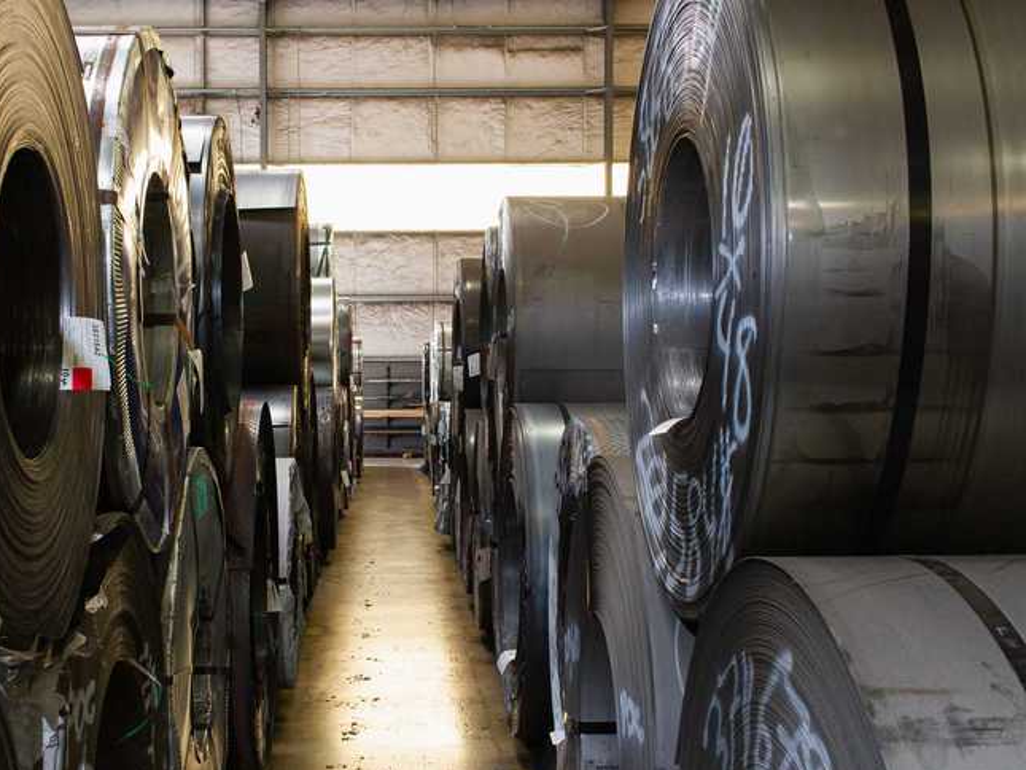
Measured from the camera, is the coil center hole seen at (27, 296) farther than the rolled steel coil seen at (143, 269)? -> no
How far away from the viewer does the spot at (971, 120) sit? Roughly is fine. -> about 299 centimeters
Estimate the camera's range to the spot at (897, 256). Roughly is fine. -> about 297 centimeters
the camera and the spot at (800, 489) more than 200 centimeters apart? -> yes
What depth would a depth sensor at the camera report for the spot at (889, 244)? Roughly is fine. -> about 297 centimeters
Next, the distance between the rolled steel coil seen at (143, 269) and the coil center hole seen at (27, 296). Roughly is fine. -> about 69 centimeters
